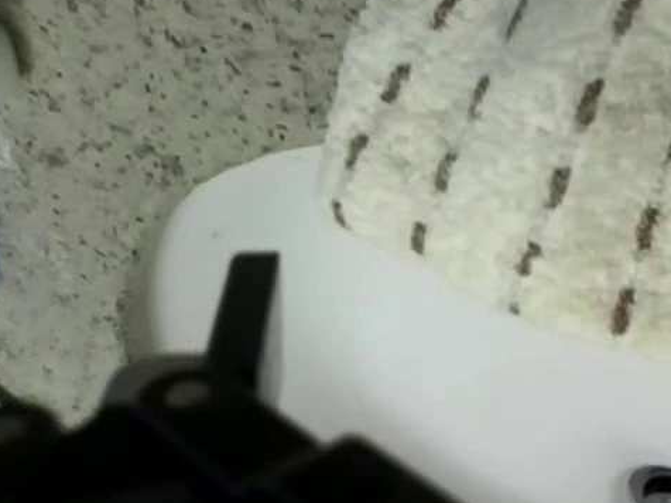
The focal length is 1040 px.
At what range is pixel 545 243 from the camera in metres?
0.219

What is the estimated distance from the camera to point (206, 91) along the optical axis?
31.0cm

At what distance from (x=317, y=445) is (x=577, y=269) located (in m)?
0.127

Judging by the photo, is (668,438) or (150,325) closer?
(668,438)

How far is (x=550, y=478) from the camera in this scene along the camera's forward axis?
1.166 feet

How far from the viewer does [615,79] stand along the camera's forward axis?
0.203 m

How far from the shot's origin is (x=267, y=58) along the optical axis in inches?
11.34

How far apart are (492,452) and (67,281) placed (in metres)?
0.182

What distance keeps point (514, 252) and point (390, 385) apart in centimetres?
14.4

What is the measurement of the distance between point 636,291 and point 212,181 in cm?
16.1

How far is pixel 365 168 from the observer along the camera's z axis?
0.790ft

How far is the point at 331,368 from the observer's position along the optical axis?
366 millimetres

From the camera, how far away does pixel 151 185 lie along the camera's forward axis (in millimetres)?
354

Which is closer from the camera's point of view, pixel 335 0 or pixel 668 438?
pixel 335 0

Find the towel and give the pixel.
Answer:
(582, 16)

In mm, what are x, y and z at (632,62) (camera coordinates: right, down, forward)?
(58, -37, 199)

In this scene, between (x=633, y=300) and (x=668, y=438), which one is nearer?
(x=633, y=300)

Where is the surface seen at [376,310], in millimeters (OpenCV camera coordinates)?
(13, 19, 334)
